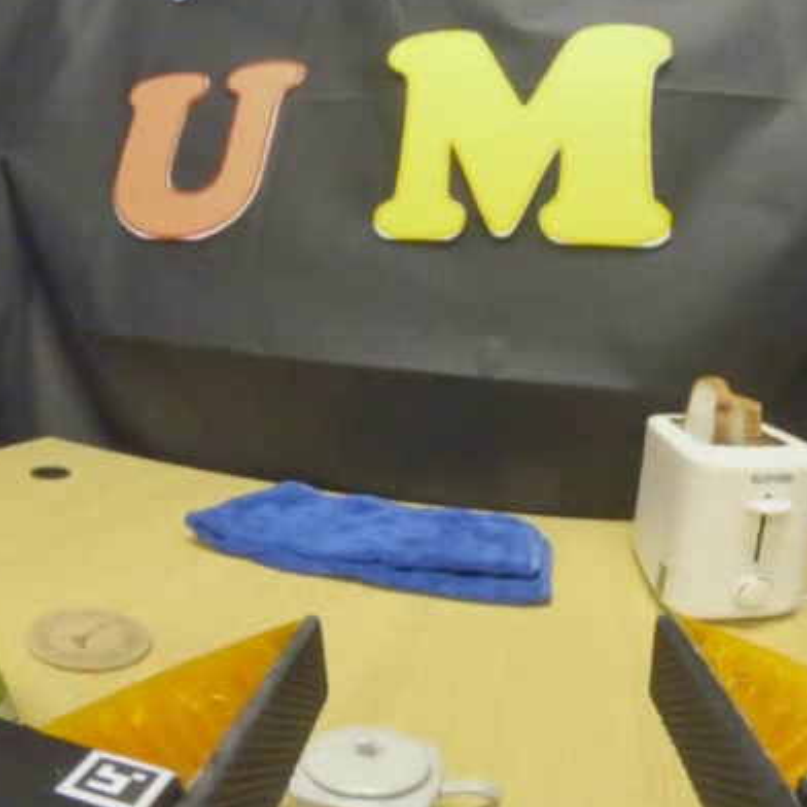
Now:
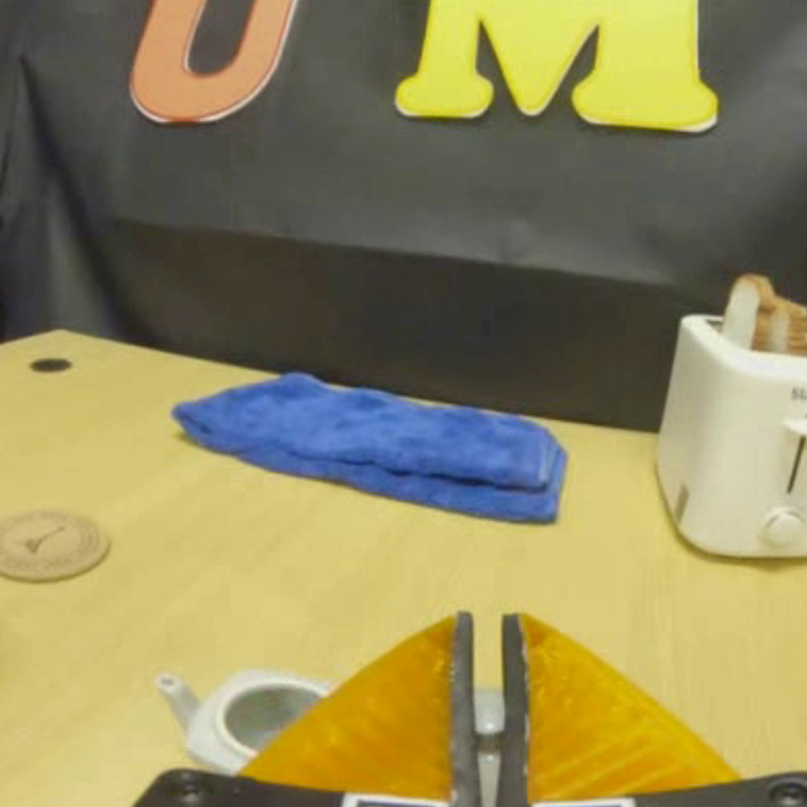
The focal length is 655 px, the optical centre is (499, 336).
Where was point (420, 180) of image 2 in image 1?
[400, 299]
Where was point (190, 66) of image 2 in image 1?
[173, 183]
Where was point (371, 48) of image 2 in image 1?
[348, 170]
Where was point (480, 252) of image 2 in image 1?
[459, 363]
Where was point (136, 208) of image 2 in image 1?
[125, 324]
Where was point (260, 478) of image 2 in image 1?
[276, 577]
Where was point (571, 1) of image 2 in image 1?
[534, 124]
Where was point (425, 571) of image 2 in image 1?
[442, 653]
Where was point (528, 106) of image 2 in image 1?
[497, 228]
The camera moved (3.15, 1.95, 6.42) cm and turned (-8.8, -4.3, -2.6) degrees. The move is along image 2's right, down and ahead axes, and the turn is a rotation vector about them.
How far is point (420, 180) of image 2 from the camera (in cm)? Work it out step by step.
In image 1: (400, 299)
Lens distortion: too large to triangulate
Depth by eye ≈ 70.2 cm
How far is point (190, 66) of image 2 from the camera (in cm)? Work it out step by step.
In image 1: (173, 183)
Lens distortion: too large to triangulate
Depth by eye ≈ 75.8 cm
